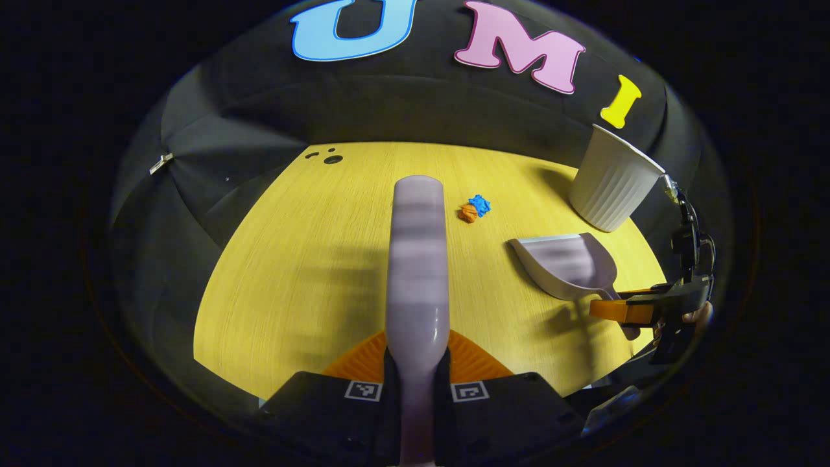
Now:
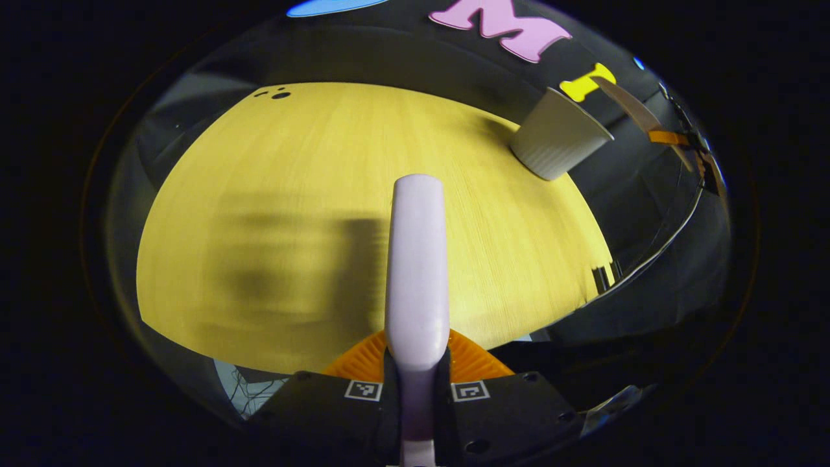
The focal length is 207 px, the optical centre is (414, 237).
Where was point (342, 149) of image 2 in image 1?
hidden
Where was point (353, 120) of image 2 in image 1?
hidden
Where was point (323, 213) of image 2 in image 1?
hidden
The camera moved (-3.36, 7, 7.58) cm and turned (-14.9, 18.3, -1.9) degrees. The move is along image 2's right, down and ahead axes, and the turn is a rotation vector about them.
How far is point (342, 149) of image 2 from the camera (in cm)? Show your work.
Match in image 1: hidden, so can't triangulate
Depth by eye ≈ 30.7 cm
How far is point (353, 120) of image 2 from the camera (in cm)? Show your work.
Match in image 1: hidden, so can't triangulate
Depth by eye ≈ 35.3 cm
